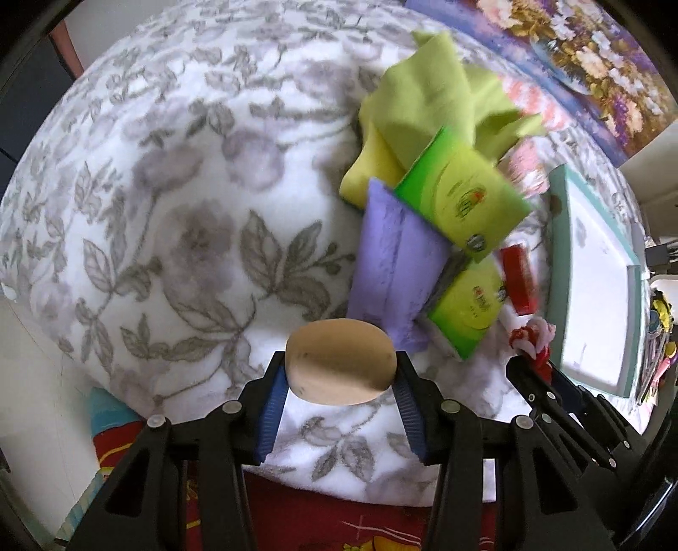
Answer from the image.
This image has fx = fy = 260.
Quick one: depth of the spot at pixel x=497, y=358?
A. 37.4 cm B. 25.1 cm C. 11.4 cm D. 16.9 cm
D
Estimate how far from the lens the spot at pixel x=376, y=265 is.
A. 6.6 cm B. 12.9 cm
B
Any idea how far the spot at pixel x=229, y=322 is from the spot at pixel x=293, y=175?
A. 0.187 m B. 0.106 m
B
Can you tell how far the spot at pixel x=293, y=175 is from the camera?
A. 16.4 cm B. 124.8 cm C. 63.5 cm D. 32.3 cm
A
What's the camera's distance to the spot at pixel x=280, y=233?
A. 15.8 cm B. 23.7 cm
A
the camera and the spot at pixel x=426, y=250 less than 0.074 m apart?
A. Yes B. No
B
